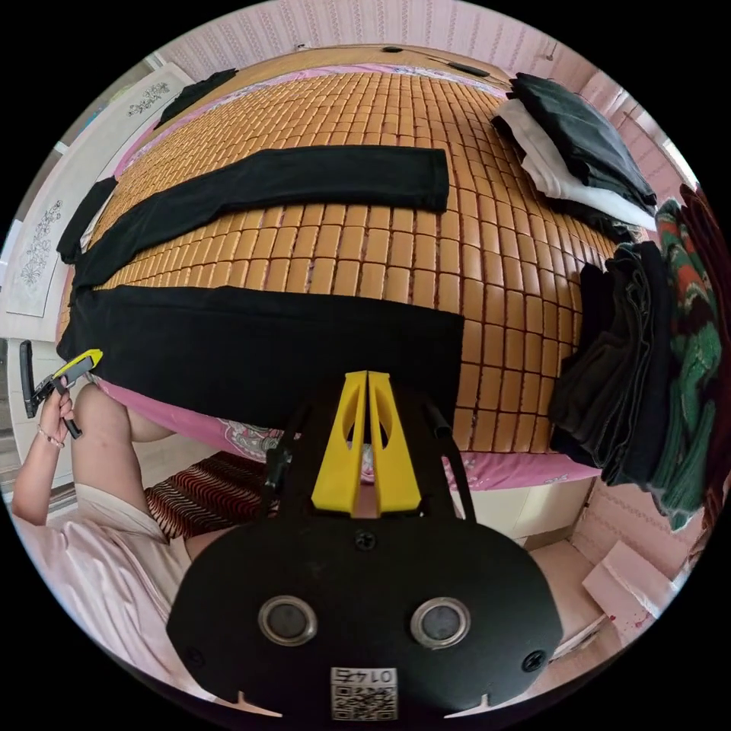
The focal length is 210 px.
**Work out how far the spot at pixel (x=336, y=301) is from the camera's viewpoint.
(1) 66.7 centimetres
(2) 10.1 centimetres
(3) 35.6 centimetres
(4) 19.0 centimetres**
4

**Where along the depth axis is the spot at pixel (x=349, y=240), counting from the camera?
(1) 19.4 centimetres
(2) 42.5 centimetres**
1

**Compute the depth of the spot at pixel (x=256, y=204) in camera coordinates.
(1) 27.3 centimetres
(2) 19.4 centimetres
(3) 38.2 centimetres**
2

